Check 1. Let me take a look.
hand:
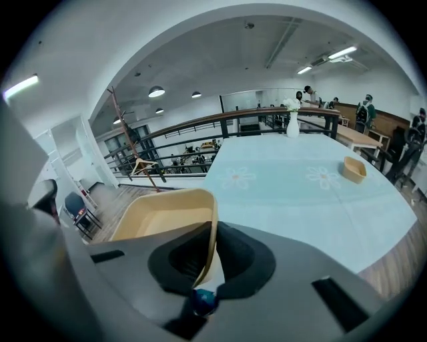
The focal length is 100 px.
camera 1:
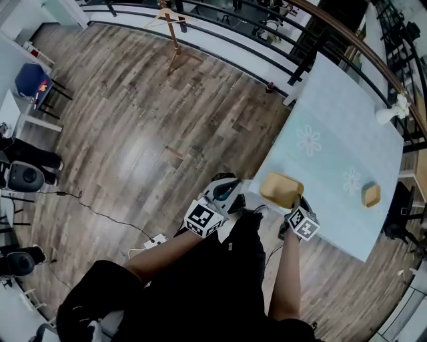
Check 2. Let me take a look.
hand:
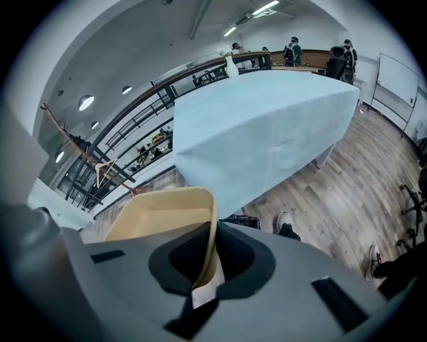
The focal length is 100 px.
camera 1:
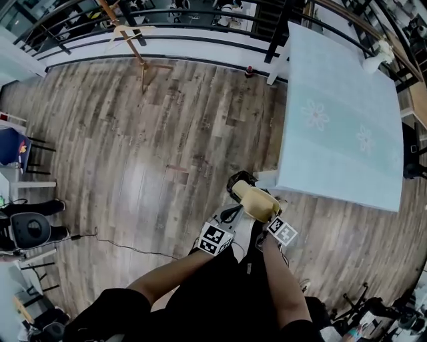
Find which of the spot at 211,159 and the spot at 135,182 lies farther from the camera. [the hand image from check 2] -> That's the spot at 135,182.
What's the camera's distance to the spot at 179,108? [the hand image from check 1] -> The spot at 179,108 sits about 621 centimetres away.
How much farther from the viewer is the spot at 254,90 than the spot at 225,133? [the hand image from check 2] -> The spot at 254,90 is 11 centimetres farther back.
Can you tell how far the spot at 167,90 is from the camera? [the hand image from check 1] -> Depth: 450 centimetres.
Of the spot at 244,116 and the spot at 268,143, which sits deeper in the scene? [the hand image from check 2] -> The spot at 268,143, it's more distant.
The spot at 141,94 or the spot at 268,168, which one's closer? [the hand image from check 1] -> The spot at 268,168, I think.
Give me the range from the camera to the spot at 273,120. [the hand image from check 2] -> Estimated at 17 centimetres.
